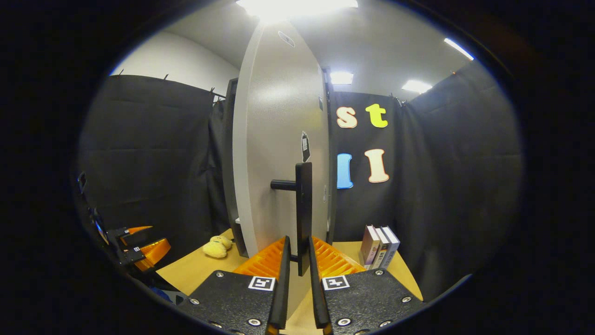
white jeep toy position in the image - not found
